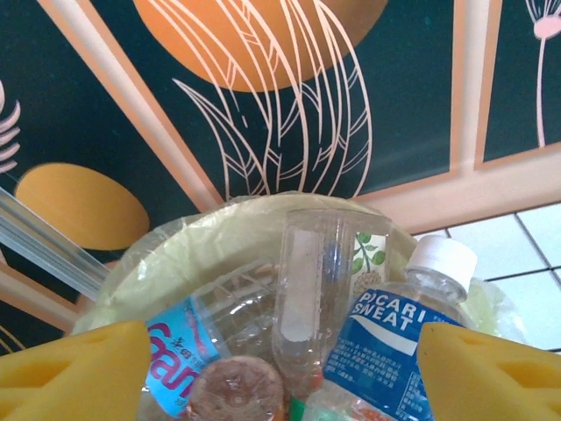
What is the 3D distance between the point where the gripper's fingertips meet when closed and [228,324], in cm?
16.1

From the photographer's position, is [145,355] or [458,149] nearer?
[145,355]

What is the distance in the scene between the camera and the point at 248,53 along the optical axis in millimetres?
341

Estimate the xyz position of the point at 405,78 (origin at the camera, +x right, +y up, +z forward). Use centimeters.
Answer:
(13.5, 14.3, 36.8)

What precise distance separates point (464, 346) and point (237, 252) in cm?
24.9

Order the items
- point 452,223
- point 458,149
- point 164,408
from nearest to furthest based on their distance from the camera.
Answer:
1. point 164,408
2. point 458,149
3. point 452,223

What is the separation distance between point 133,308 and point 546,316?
0.472m

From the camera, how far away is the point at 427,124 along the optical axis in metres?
0.412

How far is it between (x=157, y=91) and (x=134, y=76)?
0.025 metres

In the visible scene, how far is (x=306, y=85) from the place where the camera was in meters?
0.368

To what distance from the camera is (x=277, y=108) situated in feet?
1.270

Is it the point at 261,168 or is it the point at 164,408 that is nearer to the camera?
the point at 164,408

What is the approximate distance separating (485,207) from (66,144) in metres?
0.583

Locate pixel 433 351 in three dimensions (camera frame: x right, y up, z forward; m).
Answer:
(0.038, -0.034, 0.083)

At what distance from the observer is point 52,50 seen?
0.329m

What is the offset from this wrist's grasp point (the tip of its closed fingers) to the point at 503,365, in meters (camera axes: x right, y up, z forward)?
(0.044, 0.003, -0.024)

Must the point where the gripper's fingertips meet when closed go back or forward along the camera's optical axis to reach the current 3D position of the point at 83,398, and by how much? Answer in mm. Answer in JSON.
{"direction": "back", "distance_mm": 31}

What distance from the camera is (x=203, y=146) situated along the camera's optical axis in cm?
42.1

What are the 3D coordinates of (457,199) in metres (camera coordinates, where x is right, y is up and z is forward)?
(0.263, 0.019, 0.509)

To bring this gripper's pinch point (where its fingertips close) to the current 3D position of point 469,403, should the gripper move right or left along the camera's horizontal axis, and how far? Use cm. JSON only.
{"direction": "right", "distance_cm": 3.7}

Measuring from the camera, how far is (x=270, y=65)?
0.350 meters

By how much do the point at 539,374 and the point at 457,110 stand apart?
394mm

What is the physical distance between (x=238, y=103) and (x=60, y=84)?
7.24 inches

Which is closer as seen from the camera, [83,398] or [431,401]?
[83,398]

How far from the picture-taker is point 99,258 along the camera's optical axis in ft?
1.882

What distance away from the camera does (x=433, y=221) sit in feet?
1.773

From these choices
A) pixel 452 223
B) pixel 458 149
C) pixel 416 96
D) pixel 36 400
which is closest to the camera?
pixel 36 400
